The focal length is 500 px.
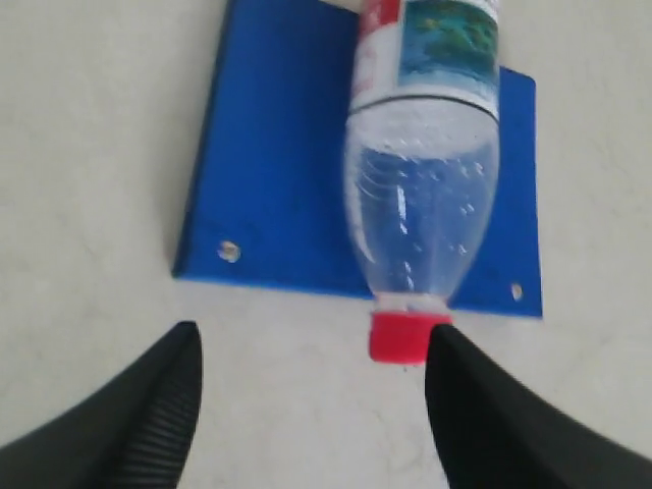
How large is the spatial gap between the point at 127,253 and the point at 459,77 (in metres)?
0.152

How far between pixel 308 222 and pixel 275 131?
0.144 ft

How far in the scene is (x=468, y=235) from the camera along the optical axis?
0.195 meters

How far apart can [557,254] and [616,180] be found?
82 millimetres

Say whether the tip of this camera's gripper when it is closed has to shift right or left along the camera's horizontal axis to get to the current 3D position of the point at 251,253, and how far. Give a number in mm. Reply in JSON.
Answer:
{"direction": "left", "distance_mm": 30}

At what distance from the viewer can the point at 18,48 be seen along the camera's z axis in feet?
0.683

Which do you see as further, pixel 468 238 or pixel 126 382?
pixel 468 238

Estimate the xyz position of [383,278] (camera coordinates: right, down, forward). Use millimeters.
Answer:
(23, 21, 195)

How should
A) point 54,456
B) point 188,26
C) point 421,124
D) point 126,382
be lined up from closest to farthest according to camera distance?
point 54,456
point 126,382
point 421,124
point 188,26

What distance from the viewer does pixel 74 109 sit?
0.699ft

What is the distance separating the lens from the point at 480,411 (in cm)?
8.6

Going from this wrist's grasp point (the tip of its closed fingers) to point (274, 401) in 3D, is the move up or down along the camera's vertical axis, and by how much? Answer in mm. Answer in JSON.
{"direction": "down", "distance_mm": 48}

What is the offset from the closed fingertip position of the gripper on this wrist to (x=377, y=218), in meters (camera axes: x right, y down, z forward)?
(0.021, -0.034, 0.075)

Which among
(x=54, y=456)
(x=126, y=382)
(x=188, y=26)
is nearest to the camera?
(x=54, y=456)

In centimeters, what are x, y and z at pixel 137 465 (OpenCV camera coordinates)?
(-2.6, 3.3, 6.9)

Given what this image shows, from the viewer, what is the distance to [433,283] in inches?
7.52

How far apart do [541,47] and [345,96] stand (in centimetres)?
17.4

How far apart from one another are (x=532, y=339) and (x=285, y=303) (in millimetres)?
151

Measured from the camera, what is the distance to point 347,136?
0.213 metres

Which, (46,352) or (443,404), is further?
(46,352)

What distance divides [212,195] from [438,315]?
0.338 ft

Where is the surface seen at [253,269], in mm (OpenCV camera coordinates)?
(-30, 19, 209)

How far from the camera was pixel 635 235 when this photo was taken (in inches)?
13.55

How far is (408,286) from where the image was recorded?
0.627 feet

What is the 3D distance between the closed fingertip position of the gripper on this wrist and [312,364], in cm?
12.0

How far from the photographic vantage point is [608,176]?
344mm
